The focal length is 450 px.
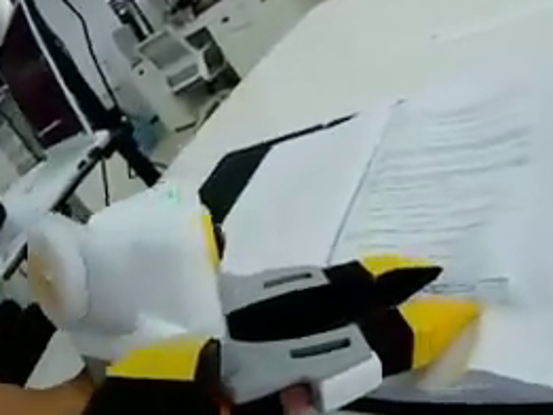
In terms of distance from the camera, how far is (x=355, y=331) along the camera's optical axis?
19.3 cm

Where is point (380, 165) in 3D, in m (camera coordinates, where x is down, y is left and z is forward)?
(-0.035, -0.087, 0.363)

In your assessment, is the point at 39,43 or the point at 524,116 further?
the point at 39,43

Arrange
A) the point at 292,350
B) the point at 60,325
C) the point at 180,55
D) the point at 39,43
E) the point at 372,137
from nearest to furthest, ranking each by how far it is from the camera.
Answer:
the point at 60,325 → the point at 292,350 → the point at 372,137 → the point at 39,43 → the point at 180,55

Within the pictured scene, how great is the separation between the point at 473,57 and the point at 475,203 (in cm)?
24.1

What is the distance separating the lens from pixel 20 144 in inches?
203.12

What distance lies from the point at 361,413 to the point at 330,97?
433mm

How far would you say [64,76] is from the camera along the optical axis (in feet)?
1.893

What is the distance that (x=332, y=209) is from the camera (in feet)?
1.186

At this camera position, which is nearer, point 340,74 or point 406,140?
point 406,140

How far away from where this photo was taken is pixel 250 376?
0.574ft

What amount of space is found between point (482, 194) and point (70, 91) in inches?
21.91

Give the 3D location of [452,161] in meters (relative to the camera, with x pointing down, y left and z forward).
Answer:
(-0.033, -0.129, 0.308)

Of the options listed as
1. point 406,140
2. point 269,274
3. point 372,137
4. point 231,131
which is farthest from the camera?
point 231,131

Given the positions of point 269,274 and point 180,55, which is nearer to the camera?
point 269,274

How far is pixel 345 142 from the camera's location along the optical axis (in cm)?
43.8

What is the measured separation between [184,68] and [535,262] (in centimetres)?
341.8

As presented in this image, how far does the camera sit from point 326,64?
2.265 ft

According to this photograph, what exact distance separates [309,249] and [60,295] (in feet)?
0.753

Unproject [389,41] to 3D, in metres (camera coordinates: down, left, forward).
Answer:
(-0.247, -0.162, 0.611)

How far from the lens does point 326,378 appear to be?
17.1 centimetres

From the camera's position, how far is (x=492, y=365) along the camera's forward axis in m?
0.178

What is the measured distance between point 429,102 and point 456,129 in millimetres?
64
